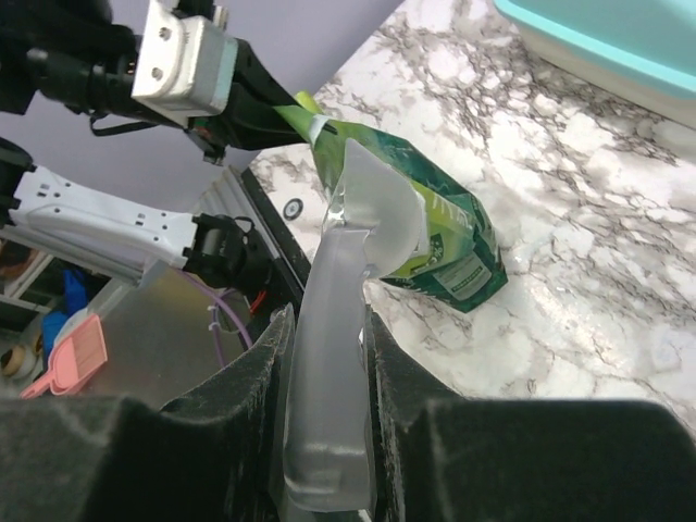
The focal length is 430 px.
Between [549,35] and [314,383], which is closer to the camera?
[314,383]

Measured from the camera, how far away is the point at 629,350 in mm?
385

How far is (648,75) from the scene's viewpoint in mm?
373

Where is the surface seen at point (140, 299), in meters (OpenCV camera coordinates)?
(-0.419, 0.073, 0.847)

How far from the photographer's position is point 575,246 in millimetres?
444

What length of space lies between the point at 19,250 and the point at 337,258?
2.573 m

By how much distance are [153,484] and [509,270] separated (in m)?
0.472

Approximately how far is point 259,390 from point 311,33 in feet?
2.627

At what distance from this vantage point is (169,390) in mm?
696

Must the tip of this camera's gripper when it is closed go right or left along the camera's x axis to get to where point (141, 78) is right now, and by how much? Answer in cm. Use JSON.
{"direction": "left", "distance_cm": 9.9}

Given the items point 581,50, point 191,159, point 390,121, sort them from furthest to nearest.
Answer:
point 191,159 → point 390,121 → point 581,50

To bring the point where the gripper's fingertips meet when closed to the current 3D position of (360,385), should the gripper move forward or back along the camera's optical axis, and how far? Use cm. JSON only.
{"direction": "back", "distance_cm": 3.3}

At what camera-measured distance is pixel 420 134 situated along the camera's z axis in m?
0.618

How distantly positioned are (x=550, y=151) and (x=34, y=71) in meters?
0.494

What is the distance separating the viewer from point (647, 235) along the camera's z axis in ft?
1.350

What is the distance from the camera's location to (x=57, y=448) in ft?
0.104

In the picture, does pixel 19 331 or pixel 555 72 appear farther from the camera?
pixel 19 331

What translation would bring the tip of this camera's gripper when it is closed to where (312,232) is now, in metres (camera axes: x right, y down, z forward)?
(-0.053, -0.068, 0.513)

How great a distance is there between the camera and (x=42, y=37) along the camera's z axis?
24.5cm

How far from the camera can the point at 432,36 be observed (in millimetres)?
684

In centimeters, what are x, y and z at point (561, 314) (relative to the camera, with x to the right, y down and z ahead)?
(21.2, 5.2, 42.6)

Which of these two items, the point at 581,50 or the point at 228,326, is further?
the point at 228,326

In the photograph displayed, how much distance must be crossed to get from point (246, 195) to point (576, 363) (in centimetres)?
60.6

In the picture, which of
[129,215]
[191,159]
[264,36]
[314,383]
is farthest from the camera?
[191,159]

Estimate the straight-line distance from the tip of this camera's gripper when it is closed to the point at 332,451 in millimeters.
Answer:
52

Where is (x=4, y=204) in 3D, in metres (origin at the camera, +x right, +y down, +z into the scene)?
(-0.377, -0.063, 0.460)

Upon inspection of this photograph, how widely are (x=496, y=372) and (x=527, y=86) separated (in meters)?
0.368
